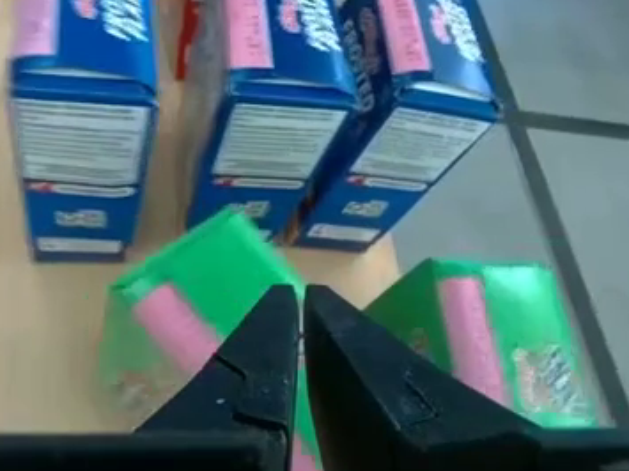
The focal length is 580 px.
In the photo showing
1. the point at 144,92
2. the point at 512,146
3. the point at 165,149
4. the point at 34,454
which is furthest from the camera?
the point at 512,146

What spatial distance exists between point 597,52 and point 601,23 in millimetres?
208

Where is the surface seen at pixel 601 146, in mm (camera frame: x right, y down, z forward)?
(978, -309, 2064)

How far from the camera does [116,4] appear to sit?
0.17 metres

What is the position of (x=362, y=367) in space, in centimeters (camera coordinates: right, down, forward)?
(0.6, 1.6, 7.3)

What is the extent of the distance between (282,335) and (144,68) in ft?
0.36

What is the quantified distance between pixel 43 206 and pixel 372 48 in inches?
5.28

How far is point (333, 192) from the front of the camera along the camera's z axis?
24.4 centimetres

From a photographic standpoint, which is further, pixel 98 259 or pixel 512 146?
pixel 512 146

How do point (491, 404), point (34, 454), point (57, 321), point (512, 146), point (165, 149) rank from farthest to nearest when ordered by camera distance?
point (512, 146) > point (165, 149) > point (57, 321) > point (491, 404) > point (34, 454)

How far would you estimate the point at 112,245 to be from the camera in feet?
0.78

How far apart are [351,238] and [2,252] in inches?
6.36

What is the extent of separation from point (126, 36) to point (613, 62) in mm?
2584

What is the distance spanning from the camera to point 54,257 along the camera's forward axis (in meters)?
0.24

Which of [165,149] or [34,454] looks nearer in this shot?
[34,454]

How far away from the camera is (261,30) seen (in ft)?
0.60

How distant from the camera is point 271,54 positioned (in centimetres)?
17.9

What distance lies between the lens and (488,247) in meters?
1.67

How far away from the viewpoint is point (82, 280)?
0.816 ft

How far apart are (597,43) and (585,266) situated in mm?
1118

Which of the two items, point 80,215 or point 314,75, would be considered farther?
point 80,215

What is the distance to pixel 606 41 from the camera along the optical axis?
241.6 cm

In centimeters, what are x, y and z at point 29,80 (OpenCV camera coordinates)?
(-7.7, -4.2, 14.7)
